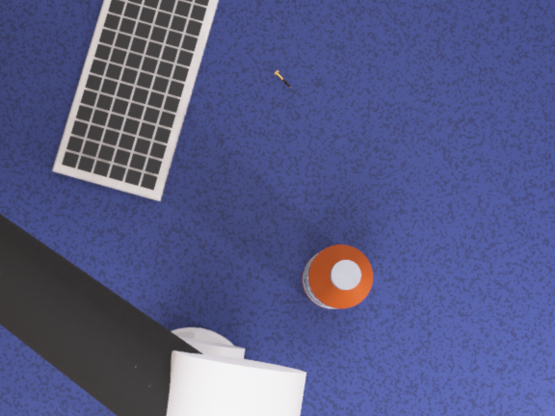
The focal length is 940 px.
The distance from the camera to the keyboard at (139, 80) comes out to 43.1 in.
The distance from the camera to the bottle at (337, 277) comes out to 37.2 in.
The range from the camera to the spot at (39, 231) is 42.8 in.
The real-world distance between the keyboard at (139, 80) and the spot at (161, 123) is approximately 2.3 in.
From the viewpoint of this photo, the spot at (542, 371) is 43.1 in away.
